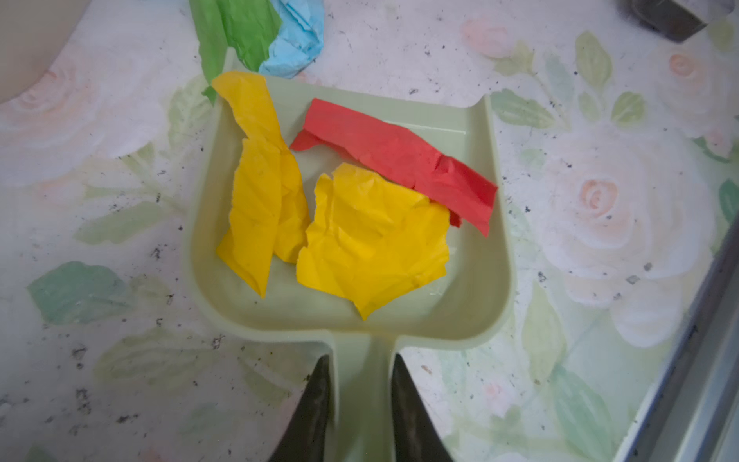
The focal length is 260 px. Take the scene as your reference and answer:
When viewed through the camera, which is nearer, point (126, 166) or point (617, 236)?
point (126, 166)

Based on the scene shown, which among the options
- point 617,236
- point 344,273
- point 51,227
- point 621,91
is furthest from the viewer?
point 621,91

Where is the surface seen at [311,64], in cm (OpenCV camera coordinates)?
(-4.1, -11.0, 18.2)

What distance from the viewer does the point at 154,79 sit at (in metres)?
0.17

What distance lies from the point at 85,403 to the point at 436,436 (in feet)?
0.55

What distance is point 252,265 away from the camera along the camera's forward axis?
86 mm

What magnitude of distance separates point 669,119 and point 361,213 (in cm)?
26.8

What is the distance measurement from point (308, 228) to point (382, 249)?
0.03m

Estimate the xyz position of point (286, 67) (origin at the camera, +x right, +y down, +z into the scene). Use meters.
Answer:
(-0.053, -0.097, 0.163)

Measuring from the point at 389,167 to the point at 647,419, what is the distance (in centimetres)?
19.9

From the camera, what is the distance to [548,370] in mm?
156

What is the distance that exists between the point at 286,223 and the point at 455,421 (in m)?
0.13

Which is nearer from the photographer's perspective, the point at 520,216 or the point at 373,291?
the point at 373,291

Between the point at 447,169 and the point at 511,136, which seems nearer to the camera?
the point at 447,169

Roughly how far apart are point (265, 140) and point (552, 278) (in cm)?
17.8

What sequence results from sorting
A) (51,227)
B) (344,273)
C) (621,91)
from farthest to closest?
(621,91) > (51,227) > (344,273)

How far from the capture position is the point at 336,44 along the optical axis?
0.618ft

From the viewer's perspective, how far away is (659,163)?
0.20 metres

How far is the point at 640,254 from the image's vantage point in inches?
7.04

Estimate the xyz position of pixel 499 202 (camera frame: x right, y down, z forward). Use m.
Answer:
(0.055, -0.011, 0.114)

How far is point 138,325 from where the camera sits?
0.445 ft

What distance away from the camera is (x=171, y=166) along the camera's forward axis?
0.509ft

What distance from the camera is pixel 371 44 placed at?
19.2 cm
